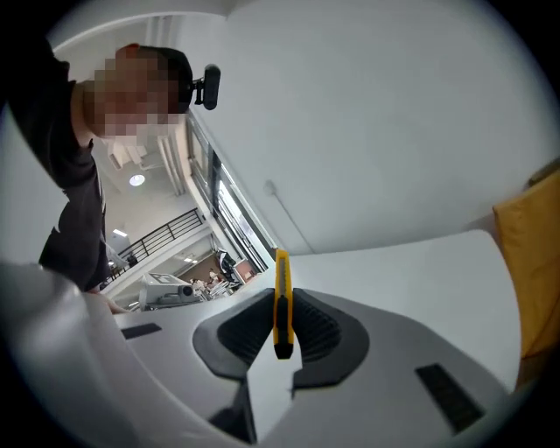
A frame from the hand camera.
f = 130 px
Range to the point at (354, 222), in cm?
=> 56.4 cm
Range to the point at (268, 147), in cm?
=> 71.3 cm
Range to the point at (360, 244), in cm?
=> 59.6 cm
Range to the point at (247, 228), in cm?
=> 246.5 cm
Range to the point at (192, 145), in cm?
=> 290.2 cm
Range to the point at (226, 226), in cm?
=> 339.3 cm
